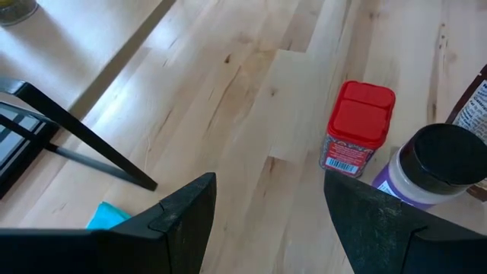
**Question:** Give me the position of the black lid, taking the gripper's closed fingertip point as the reference, in centimetres along the camera axes (x right, y up, z backward).
**Answer:** 11.7, 1.0, -4.7

